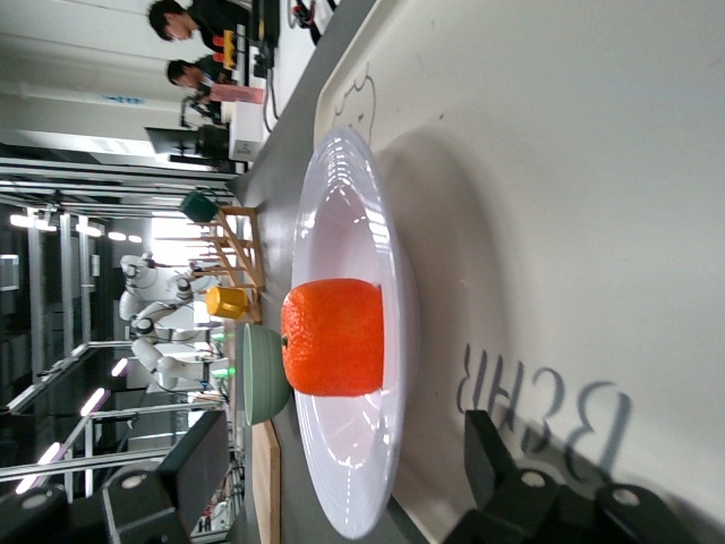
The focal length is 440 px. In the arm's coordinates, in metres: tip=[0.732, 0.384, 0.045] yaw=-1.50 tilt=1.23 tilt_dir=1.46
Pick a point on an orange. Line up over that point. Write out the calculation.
Orange: at (335, 337)
Going straight down, the gripper lands at: (386, 427)
Error right in the picture ≈ -0.054 m
Error up in the picture ≈ 0.032 m
Picture right, in the arm's axes = (cos(yaw), sin(yaw)) = (cos(-1.50), sin(-1.50)) = (0.071, -0.997)
Picture up, in the arm's axes = (-sin(yaw), cos(yaw)) = (0.997, 0.071)
Move = error right × picture right + error up × picture up = -0.054 × (0.071, -0.997) + 0.032 × (0.997, 0.071) = (0.028, 0.056) m
New position = tip + move = (0.732, 0.384) + (0.028, 0.056) = (0.760, 0.440) m
Distance to move = √(0.028² + 0.056²) = 0.063 m
Lined up before the move (within 0.02 m)? 0.063 ≥ 0.02, so no
